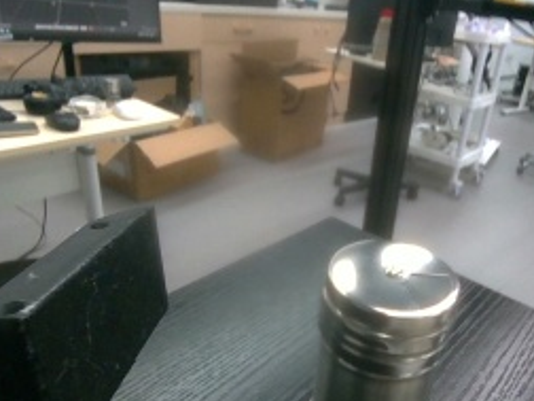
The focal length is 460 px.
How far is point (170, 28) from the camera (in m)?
2.323
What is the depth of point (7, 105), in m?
1.251
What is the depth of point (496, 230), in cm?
228.3
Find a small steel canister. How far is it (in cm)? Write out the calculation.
Position in the image: (393, 287)
Opposite edges: (321, 347), (434, 363)
Span in pixels = √((434 − 321)² + (363 − 347)²) = 114 px
True span ≈ 3.3 cm
Distance from the camera = focal length × true span ÷ span in pixels = 460 × 3.3 ÷ 114 = 13.3 cm
